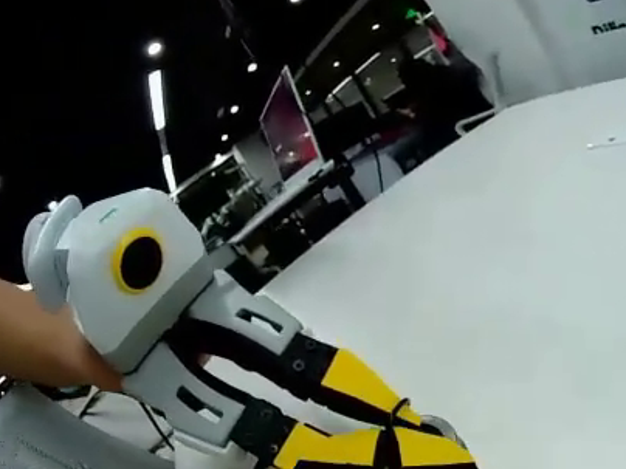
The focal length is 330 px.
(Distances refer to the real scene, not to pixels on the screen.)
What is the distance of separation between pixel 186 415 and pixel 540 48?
2.34 m

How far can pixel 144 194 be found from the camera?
13.3 centimetres

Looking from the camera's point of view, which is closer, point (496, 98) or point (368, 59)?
point (496, 98)

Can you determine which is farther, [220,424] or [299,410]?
[299,410]

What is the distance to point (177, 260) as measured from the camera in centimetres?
14.3

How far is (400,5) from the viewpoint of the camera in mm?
2888

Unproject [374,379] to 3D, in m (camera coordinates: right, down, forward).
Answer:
(0.025, 0.063, 0.129)

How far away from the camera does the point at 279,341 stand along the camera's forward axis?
146 millimetres

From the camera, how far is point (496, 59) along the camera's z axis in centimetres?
168.3

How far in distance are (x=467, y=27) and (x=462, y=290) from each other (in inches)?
90.60

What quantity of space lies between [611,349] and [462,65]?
90.01 inches

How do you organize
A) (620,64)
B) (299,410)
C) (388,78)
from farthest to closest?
(388,78) → (620,64) → (299,410)

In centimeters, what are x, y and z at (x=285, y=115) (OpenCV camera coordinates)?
(-7.2, -27.5, 72.6)

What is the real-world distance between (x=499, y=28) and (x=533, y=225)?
216.8 cm

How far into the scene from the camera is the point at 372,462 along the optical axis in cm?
7.1

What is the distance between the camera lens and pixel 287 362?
0.14 meters

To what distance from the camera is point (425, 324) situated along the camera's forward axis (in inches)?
8.20

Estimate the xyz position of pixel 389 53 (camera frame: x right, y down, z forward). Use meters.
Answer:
(0.777, -2.150, 3.356)

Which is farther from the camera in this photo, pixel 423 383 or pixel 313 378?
pixel 423 383

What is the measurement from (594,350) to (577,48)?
7.495 ft

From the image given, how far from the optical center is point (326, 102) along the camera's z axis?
4099mm

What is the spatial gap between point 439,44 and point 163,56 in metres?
2.34

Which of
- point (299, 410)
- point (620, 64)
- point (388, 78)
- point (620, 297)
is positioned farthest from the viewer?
point (388, 78)
